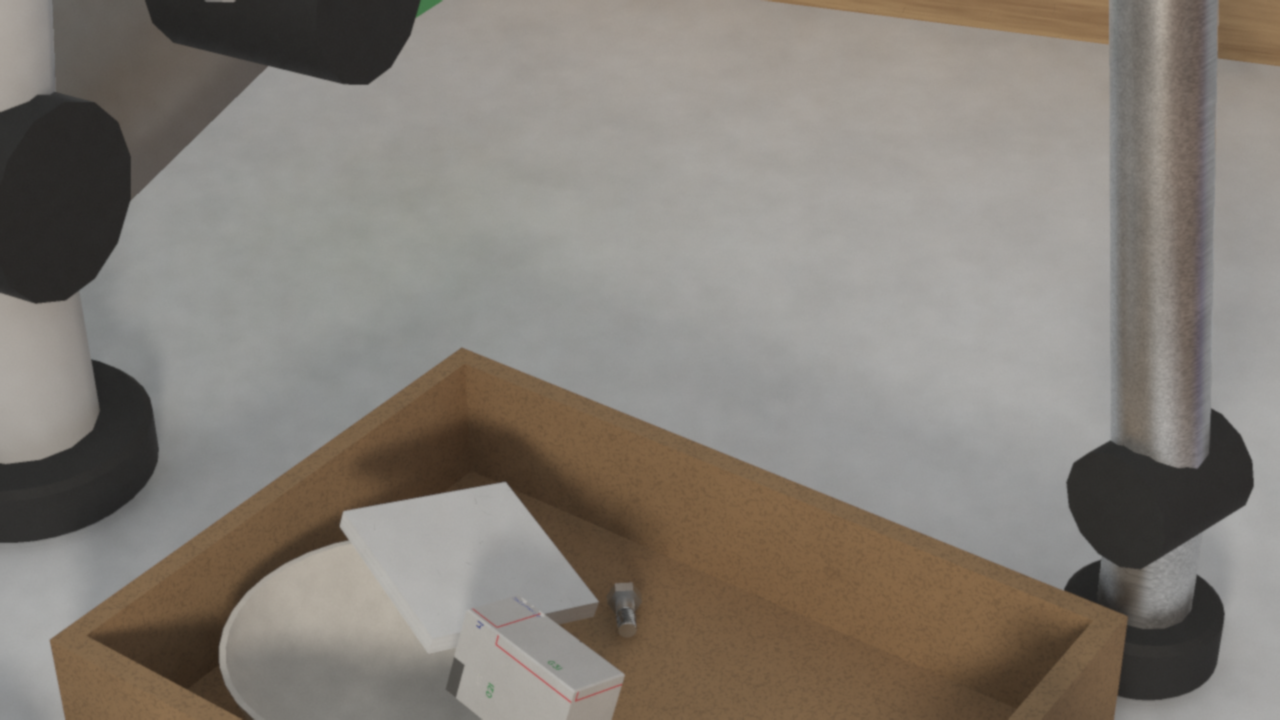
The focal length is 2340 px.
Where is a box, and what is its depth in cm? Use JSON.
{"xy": [528, 667], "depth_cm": 102.4}
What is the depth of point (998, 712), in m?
1.141
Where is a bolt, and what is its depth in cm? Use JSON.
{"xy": [625, 607], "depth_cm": 119.1}
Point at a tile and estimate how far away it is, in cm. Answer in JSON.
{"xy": [463, 560], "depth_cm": 112.3}
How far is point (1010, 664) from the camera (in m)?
1.131
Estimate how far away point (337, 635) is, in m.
1.169
